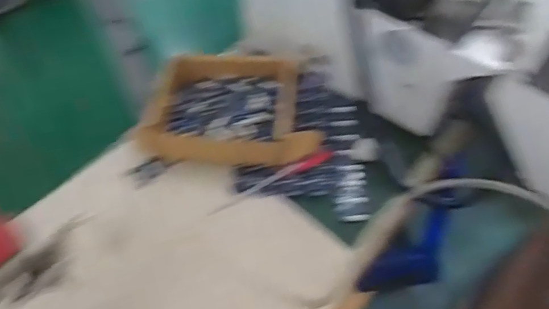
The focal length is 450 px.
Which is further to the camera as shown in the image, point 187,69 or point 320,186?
point 187,69

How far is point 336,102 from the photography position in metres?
0.572

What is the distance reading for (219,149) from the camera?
533 mm

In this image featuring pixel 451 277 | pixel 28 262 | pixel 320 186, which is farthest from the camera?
pixel 451 277

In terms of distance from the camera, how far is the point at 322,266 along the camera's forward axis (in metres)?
0.501

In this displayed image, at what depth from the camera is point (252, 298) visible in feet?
1.587

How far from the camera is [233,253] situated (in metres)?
0.493

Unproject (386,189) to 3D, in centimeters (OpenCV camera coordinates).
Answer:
(12.9, 4.0, 51.5)

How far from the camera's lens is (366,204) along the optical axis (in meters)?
0.514

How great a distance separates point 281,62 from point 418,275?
2.906 ft

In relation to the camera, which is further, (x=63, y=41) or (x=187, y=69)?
(x=63, y=41)

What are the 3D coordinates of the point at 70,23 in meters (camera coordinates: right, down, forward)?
(-0.395, -0.254, 0.867)

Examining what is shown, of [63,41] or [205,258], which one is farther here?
[63,41]

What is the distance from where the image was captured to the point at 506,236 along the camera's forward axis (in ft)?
3.898

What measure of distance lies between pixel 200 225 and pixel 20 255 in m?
0.200

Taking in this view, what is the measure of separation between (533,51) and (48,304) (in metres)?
0.579

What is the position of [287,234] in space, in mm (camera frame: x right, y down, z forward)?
(15, 91, 510)

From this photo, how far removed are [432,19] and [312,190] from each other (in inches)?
9.30

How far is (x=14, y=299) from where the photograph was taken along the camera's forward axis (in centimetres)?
33.4

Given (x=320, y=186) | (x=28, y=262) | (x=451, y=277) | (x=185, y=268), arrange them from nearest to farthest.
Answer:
(x=28, y=262), (x=185, y=268), (x=320, y=186), (x=451, y=277)

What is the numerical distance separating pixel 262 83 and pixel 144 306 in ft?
0.997

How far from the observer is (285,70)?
578 millimetres

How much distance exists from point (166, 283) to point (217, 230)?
7.8 centimetres
